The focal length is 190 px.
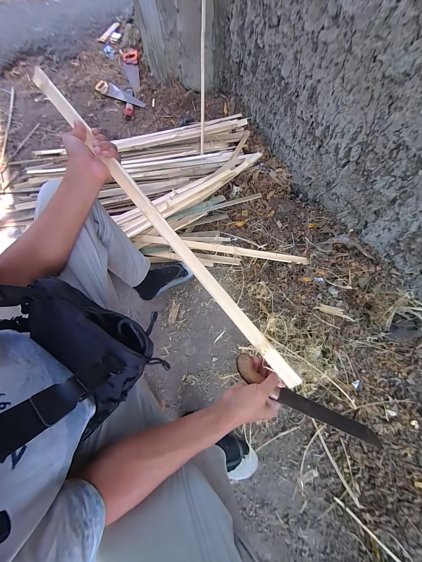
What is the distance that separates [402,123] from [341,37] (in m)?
0.331

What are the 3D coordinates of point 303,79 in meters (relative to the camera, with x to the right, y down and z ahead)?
(0.352, -0.766, 0.733)

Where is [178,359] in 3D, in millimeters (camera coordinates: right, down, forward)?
(-122, 295, 726)

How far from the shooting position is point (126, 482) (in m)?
0.276

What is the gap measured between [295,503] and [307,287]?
0.685m

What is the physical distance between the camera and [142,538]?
26.9cm

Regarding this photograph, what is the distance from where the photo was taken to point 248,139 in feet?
3.402

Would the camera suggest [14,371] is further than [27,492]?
Yes

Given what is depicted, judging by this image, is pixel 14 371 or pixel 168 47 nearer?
pixel 14 371

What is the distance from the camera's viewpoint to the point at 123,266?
634 mm

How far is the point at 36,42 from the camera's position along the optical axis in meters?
1.500

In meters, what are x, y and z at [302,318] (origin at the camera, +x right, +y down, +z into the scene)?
(0.347, 0.141, 0.735)

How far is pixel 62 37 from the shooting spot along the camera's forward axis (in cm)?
153.9

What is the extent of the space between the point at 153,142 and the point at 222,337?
1.067 m

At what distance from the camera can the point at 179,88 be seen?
3.818 ft

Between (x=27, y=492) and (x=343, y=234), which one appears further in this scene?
(x=343, y=234)

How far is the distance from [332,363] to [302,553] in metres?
0.527

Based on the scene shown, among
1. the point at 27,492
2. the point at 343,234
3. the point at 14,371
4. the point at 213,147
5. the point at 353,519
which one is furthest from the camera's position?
the point at 213,147

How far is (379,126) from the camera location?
0.598 metres

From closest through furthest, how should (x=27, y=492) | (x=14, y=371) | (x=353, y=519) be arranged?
1. (x=27, y=492)
2. (x=14, y=371)
3. (x=353, y=519)

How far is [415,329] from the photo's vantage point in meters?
0.641

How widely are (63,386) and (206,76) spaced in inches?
67.89

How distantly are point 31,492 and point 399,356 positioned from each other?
37.03 inches
